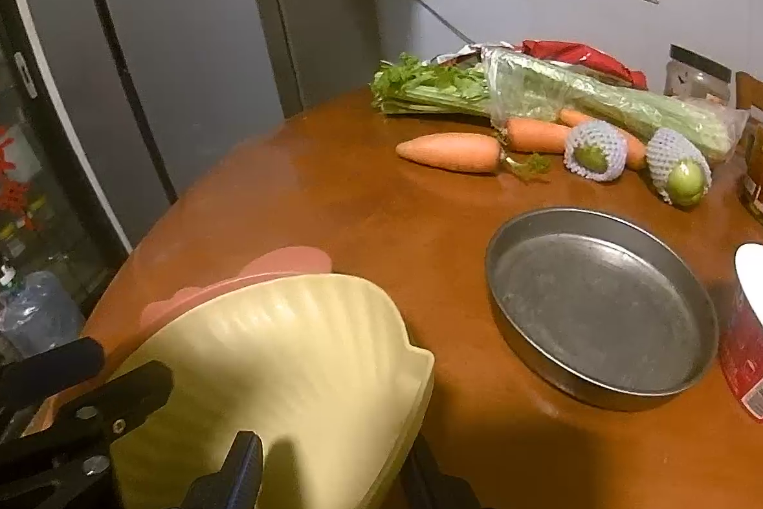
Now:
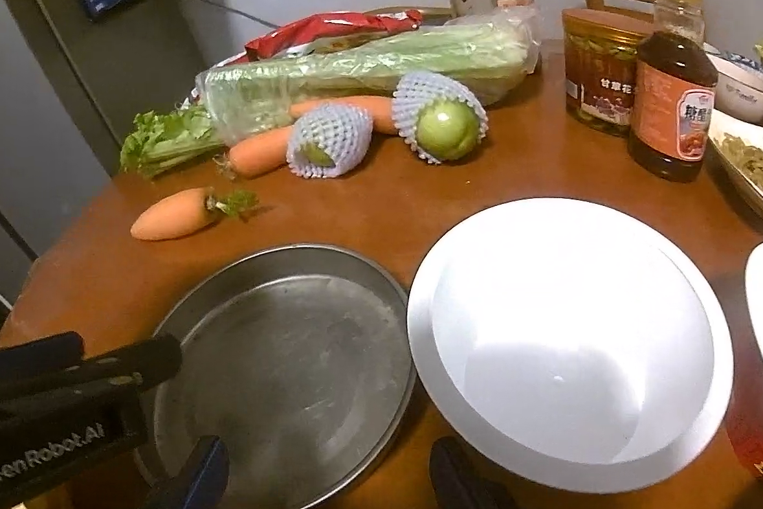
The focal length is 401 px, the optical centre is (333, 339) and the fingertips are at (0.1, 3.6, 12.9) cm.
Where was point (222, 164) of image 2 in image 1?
[498, 129]
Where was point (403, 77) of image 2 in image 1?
[659, 128]
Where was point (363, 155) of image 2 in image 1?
[619, 174]
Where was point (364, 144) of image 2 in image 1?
[623, 166]
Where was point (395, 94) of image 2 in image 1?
[651, 138]
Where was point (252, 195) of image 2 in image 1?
[547, 164]
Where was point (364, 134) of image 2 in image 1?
[624, 158]
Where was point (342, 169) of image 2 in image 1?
[606, 178]
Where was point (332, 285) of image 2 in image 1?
[629, 258]
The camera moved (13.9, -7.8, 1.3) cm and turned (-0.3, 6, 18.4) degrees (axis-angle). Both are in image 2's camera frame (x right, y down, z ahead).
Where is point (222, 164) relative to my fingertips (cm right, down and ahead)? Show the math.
Match in image 1: (498, 129)
Lens distortion: too large to triangulate
Estimated depth ≈ 29.4 cm
Right of the camera ≈ -9.0 cm
Down from the camera ≈ -14.1 cm
Offset = (right, down, depth) − fingertips = (-9.0, -14.1, 29.4) − (0.1, 3.6, 12.9) = (-9.1, -17.7, 16.5) cm
Between the fingers? no
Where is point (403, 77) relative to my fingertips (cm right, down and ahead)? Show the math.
Match in image 1: (659, 128)
Lens distortion: too large to triangulate
Estimated depth ≈ 23.2 cm
Right of the camera ≈ 4.9 cm
Down from the camera ≈ -18.2 cm
Offset = (right, down, depth) − fingertips = (4.9, -18.2, 23.2) − (0.1, 3.6, 12.9) = (4.8, -21.8, 10.3) cm
Between the fingers? no
